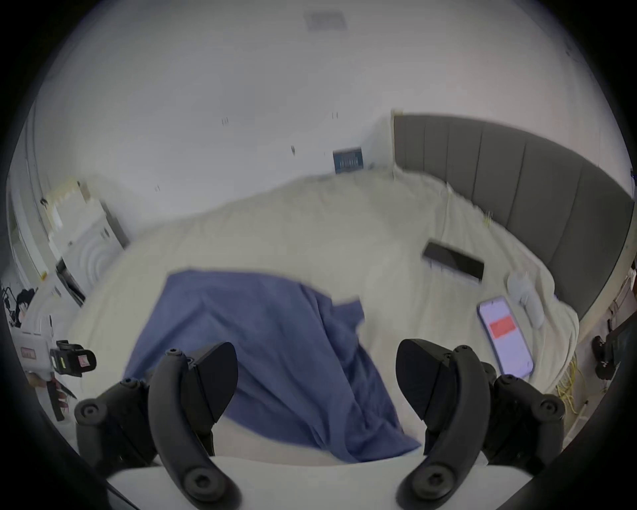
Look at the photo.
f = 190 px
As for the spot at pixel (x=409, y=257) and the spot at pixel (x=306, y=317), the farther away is the spot at pixel (x=409, y=257).
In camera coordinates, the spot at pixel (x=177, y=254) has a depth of 0.630 m.
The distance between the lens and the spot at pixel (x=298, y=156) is 0.994 m.
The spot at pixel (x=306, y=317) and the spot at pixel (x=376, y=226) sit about 0.314 m from each other.
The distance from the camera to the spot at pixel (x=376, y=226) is 0.496 m.
